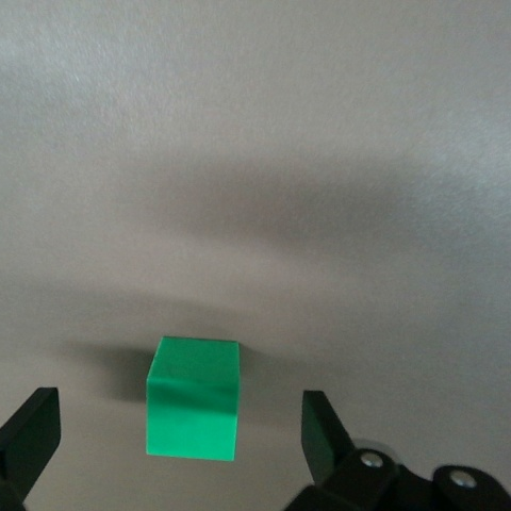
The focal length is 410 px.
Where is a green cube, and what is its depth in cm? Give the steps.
Location: (194, 396)
Edges: (188, 457), (196, 338)
Apparent span = sqrt((196 - 188)**2 + (457 - 338)**2) = 119 px
True span ~ 4.6 cm
Distance = focal length * true span / apparent span = 410 * 4.6 / 119 = 15.8 cm
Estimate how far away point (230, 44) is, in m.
0.15
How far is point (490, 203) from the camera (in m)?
0.15
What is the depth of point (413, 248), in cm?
16.2
